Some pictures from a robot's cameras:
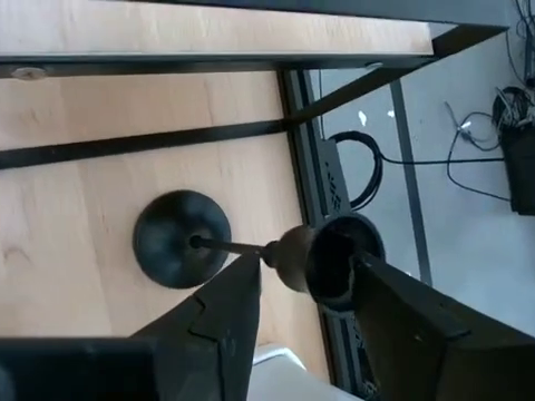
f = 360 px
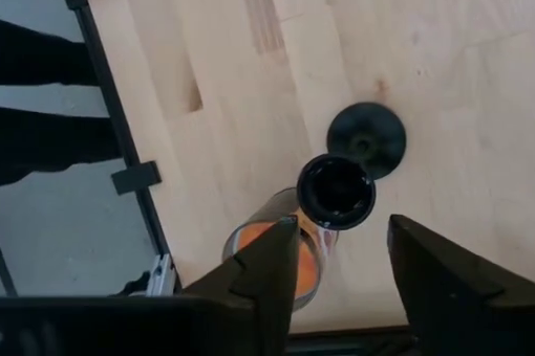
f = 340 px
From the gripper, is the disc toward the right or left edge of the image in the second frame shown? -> right
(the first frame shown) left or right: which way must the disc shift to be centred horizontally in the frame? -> right
